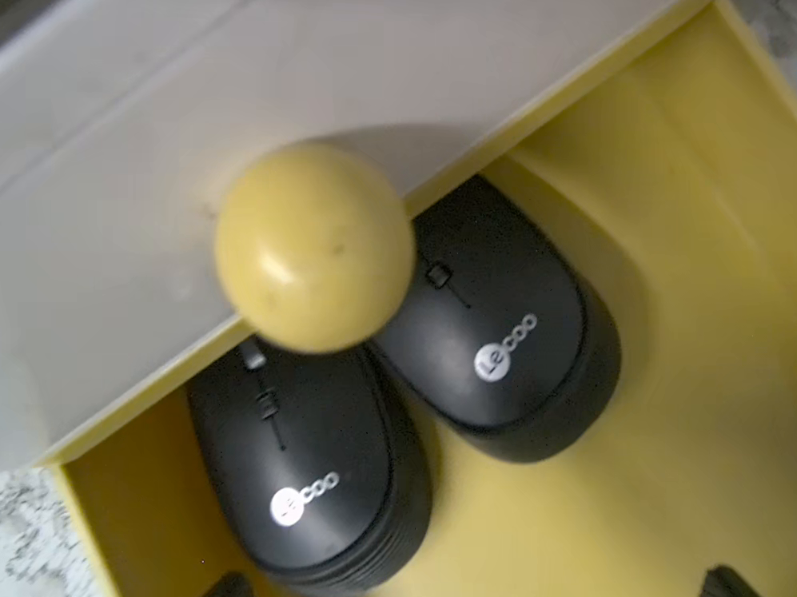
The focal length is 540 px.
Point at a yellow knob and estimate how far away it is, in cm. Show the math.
Pixel: (312, 244)
Edge pixels: (230, 302), (396, 193)
Apparent span = √((396 − 230)² + (302 − 193)²) = 199 px
Real span ≈ 2.7 cm
Distance = focal length × real span / apparent span = 540 × 2.7 / 199 = 7.3 cm
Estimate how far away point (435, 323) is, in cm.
14.5
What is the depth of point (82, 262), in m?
0.074
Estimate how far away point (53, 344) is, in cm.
8.7
